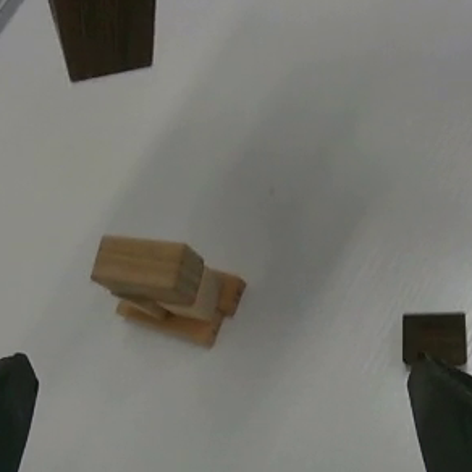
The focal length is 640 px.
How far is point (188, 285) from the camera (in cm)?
38.3
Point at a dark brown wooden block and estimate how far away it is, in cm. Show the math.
Position in the image: (437, 335)
Edge pixels: (403, 339), (466, 339)
Apparent size = 466 - 403 = 63 px
Physical size ~ 3.5 cm
Distance = focal length * physical size / apparent size = 640 * 3.5 / 63 = 35.6 cm
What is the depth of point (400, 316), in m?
0.389
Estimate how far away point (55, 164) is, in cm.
52.5
